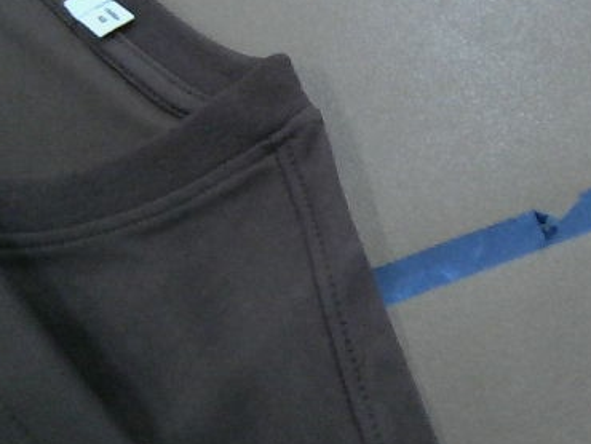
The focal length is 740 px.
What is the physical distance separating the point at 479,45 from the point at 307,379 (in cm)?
10.0

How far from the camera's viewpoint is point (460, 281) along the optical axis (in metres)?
0.176

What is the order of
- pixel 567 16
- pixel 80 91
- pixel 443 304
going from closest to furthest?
pixel 443 304 < pixel 567 16 < pixel 80 91

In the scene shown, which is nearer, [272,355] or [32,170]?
[272,355]

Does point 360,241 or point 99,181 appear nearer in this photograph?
point 360,241

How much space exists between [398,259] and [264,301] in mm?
34

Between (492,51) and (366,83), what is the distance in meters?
0.035

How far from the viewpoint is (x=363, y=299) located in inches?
7.00

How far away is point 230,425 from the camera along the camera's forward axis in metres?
0.175

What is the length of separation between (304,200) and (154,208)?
1.57 inches

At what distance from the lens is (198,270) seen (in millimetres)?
189

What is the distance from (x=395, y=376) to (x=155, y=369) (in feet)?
0.189

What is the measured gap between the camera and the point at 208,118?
20.2 centimetres

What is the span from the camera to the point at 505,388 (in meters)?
0.165

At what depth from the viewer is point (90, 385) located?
0.185 metres

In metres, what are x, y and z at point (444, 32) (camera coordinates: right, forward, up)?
(0.041, 0.200, 0.052)

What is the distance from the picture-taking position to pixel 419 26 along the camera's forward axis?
7.96 inches

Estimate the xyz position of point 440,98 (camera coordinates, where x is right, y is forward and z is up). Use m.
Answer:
(0.038, 0.193, 0.033)

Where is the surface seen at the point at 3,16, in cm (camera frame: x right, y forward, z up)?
(-8.8, 22.9, 6.2)

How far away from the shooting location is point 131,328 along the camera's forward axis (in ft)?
0.615

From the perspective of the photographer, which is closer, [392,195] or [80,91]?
[392,195]

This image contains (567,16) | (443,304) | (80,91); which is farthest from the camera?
(80,91)

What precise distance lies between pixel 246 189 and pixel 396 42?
0.192 ft
